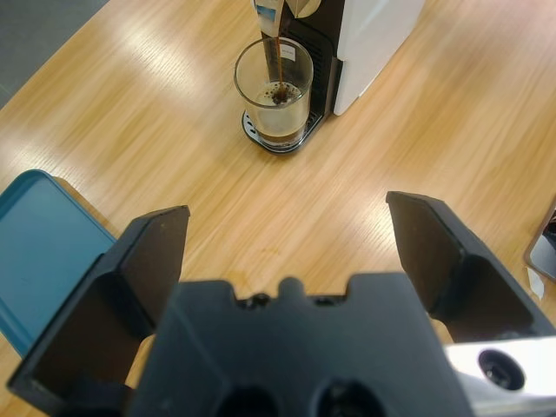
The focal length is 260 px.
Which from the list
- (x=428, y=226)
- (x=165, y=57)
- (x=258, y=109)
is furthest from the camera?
(x=165, y=57)

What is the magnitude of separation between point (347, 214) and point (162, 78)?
318mm

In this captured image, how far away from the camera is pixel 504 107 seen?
0.33 m

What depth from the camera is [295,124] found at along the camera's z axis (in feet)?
0.87

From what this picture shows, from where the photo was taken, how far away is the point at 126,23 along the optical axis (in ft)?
1.25

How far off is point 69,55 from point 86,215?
259 millimetres

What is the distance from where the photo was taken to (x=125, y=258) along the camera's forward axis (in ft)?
0.25

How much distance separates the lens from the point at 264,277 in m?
0.30

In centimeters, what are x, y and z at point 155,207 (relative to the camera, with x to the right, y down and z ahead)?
(-16.2, -2.3, 32.7)

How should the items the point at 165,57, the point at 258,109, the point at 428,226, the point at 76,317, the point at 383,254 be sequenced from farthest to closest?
the point at 165,57 > the point at 383,254 > the point at 258,109 > the point at 428,226 > the point at 76,317

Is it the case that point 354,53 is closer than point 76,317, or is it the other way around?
point 76,317

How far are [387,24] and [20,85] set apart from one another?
1840 mm

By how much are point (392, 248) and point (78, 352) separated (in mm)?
300

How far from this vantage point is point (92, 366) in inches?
2.58

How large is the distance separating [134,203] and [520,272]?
0.47m

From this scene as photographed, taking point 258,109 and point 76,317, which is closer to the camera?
point 76,317

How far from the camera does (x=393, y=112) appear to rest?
0.34 m

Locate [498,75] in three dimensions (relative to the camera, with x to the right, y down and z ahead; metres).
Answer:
(0.289, -0.202, 0.339)

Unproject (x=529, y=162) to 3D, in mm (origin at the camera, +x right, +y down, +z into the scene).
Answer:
(306, -78, 315)

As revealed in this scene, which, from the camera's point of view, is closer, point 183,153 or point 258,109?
point 258,109

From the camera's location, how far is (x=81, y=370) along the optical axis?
0.06m

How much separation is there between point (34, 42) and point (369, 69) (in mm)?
1946

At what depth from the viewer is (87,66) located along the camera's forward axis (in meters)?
0.37
